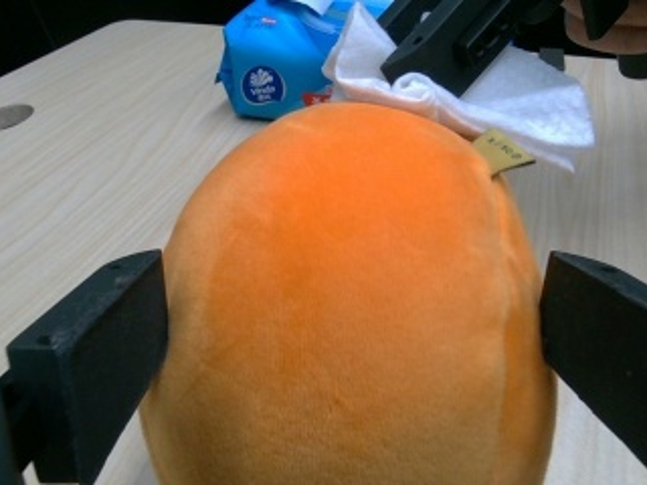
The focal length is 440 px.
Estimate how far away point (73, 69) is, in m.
0.453
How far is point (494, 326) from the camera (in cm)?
7.5
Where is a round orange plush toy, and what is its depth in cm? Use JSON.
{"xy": [356, 372], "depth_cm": 7.0}
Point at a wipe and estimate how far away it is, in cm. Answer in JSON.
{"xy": [526, 100], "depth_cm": 13.2}
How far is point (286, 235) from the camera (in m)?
0.081
